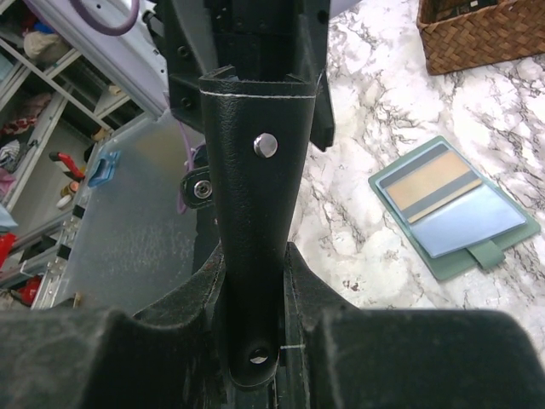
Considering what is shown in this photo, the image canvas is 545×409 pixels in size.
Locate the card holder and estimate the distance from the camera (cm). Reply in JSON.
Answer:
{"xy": [247, 196], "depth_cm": 8.9}

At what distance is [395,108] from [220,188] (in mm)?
454

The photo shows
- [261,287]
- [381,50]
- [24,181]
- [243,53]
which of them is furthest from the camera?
[24,181]

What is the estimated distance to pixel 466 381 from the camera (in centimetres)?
3.0

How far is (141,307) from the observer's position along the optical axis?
53.7 cm

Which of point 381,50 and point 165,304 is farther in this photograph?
point 381,50

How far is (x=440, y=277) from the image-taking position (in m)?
0.326

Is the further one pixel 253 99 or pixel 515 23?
pixel 515 23

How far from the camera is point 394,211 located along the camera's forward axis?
39.2cm

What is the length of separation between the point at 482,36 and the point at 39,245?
100.4cm

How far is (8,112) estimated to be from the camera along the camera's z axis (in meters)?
2.392

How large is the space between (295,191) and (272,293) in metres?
0.029

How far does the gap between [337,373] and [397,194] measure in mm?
386

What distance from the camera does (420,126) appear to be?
441 millimetres

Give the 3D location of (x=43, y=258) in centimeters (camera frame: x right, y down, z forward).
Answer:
(-52.9, 11.8, 75.4)

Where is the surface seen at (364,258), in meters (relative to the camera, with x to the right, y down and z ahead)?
(0.103, 0.060, 0.386)

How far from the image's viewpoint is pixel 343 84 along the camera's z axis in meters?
0.570

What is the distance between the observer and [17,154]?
205.6 cm
